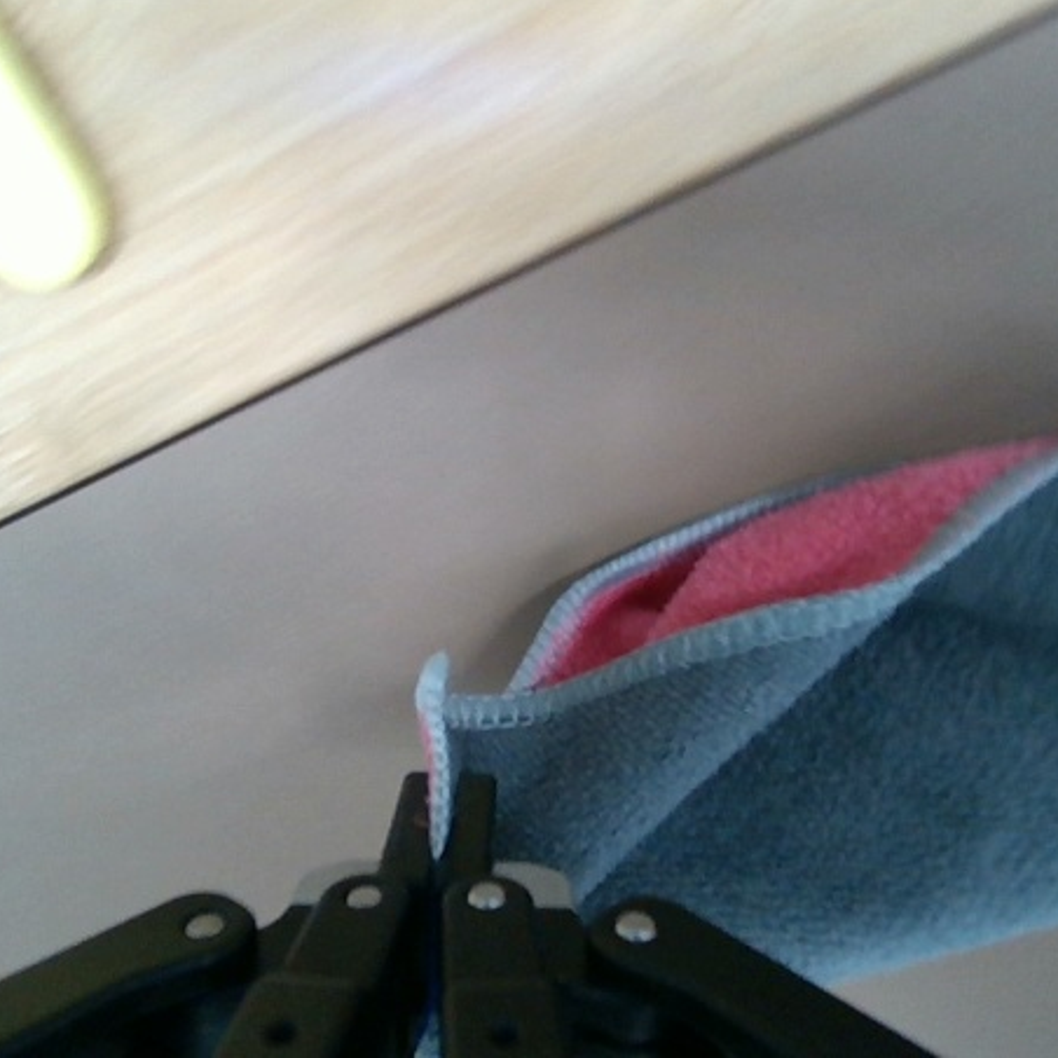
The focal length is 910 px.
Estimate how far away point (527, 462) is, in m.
0.182
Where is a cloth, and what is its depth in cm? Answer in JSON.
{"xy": [900, 717], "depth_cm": 18.0}
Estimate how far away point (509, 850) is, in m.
0.155
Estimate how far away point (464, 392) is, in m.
0.178
